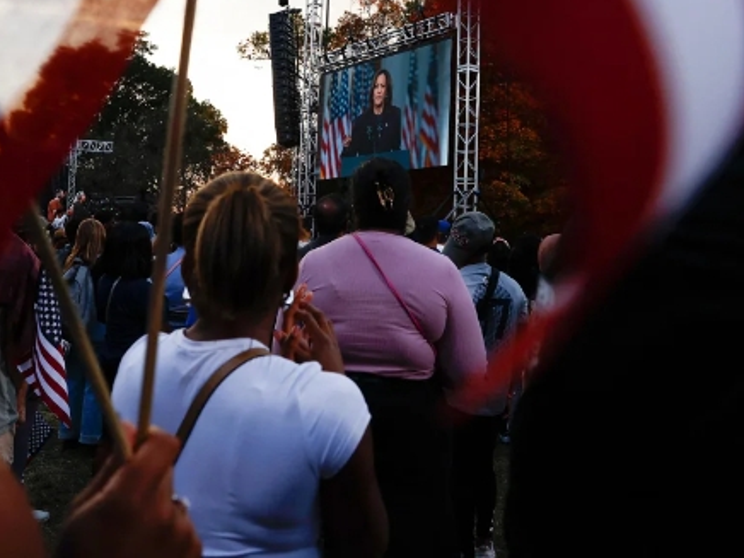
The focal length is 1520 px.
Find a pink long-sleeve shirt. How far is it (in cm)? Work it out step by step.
Location: (388, 319)
Opposite edges: (309, 253), (483, 366)
Size in the image = sqrt((483 - 309)^2 + (366 - 253)^2) = 207 px
True size: about 59.0 cm
Distance from the camera = focal length * true size / size in the image = 1520 * 59.0 / 207 = 433.2 cm
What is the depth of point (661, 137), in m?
2.83
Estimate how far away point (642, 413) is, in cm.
274.4
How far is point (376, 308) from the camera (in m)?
4.30
